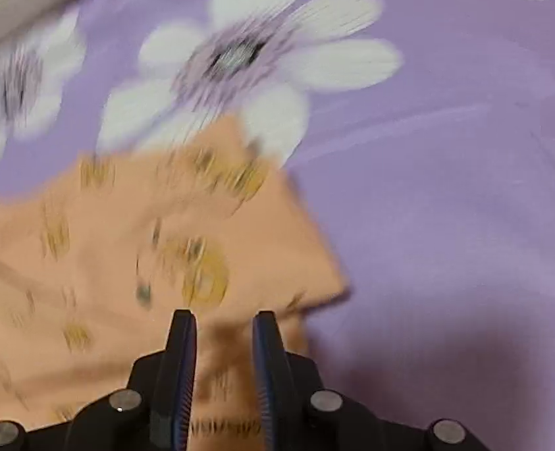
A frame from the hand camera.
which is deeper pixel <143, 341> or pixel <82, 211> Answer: Probably pixel <82, 211>.
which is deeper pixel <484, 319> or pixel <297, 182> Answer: Probably pixel <297, 182>.
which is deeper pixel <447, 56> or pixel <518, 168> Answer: Probably pixel <447, 56>.
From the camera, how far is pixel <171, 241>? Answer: Pixel <171, 241> sits about 19.4 centimeters away.
